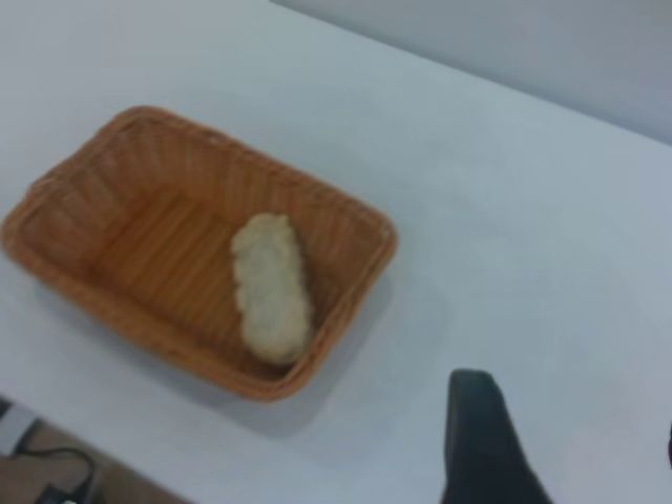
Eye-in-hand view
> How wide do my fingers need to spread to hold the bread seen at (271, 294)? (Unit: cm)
6.2
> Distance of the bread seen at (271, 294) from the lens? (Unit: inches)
21.2
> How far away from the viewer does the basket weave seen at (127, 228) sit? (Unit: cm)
62.7
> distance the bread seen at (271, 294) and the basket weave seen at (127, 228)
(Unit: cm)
18.2
